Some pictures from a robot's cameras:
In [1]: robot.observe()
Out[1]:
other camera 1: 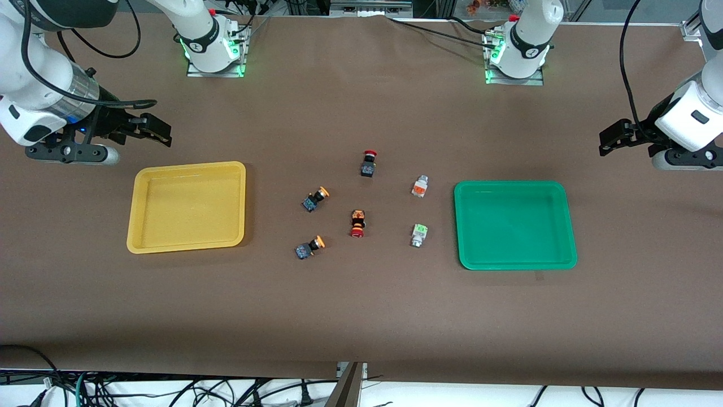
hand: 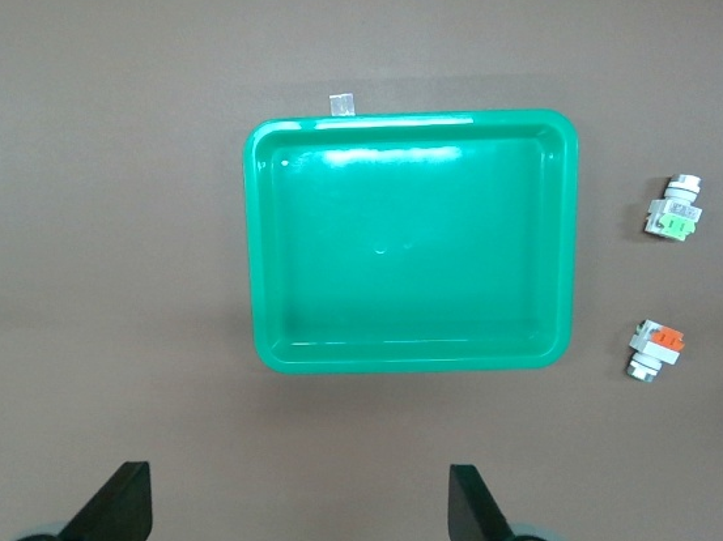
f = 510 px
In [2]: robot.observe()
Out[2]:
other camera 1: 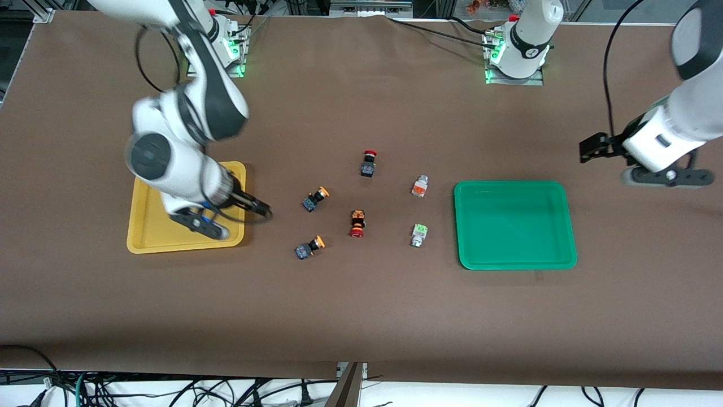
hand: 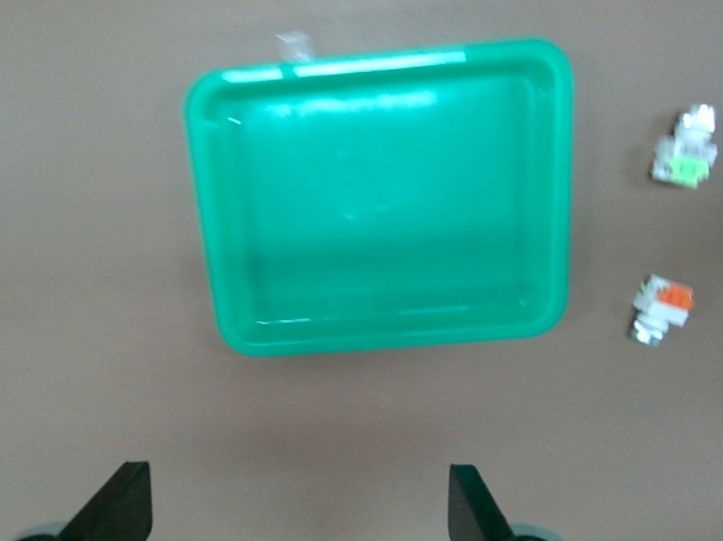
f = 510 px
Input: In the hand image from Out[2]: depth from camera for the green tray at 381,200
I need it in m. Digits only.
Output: 0.484
